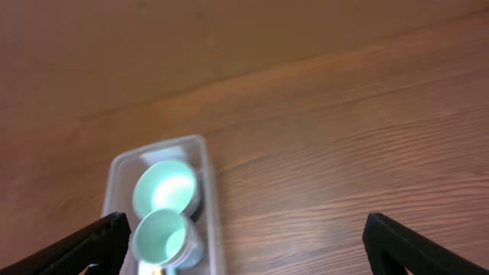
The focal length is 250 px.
[request] The gripper needs to line up with the cup seen at (x=166, y=186); what side-to-side move does that take?
(A) left: 0.155 metres
(B) right: 0.155 metres
[reply] (A) left: 0.155 metres
[request] How much does the wrist need to advance for the fingertips to be even with the cup seen at (x=166, y=186)?
(A) 0.745 metres
(B) 1.629 metres
(C) 0.341 metres
[reply] (C) 0.341 metres
